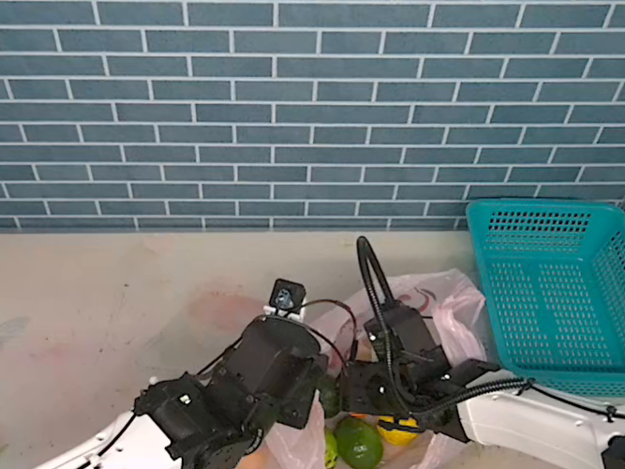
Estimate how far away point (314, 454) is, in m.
0.76
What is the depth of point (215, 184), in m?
1.20
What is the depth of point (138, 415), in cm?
54.7
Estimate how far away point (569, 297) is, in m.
1.15
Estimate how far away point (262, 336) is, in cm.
58.1
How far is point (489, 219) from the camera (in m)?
1.16
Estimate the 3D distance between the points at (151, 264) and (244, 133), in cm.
28.1
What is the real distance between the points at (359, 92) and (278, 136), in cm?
14.7
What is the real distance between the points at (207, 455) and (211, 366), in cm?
9.9
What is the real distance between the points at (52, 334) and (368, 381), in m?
0.53
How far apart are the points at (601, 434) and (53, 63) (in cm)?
87.7
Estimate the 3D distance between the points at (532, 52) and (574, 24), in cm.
6.6
